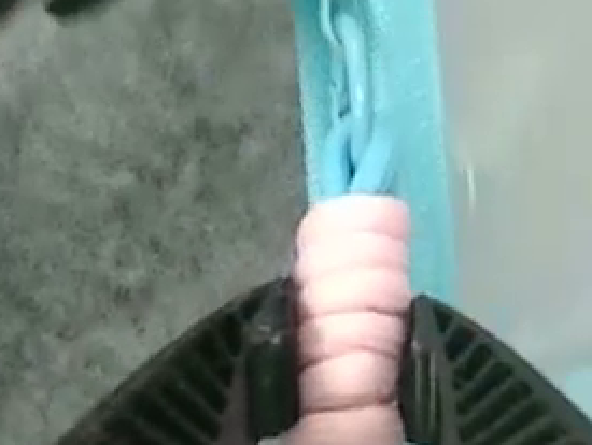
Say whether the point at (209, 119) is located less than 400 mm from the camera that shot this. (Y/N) Y
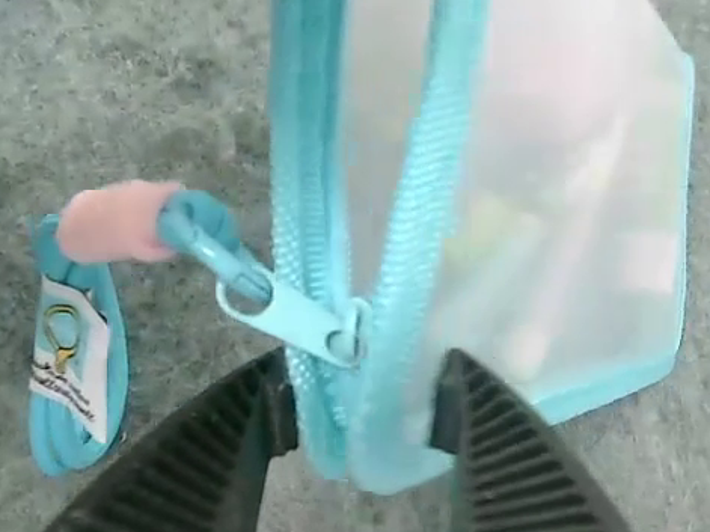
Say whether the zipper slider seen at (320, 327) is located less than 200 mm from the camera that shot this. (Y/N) Y
